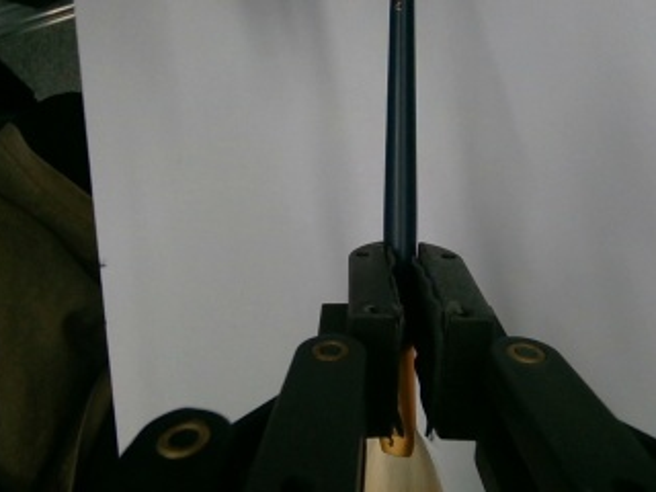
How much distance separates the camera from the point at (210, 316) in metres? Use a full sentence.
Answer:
The point at (210, 316) sits 0.185 metres from the camera.
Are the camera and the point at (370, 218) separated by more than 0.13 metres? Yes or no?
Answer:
Yes
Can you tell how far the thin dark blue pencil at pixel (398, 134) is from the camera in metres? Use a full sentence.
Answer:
The depth of the thin dark blue pencil at pixel (398, 134) is 0.098 metres.
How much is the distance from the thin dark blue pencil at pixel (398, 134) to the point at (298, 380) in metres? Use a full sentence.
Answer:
Going straight from the thin dark blue pencil at pixel (398, 134) to the point at (298, 380) covers 0.059 metres.
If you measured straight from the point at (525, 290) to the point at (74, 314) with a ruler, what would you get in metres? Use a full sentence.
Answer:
The segment joining the point at (525, 290) and the point at (74, 314) has a length of 0.253 metres.
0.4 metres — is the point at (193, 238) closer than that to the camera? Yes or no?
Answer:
Yes
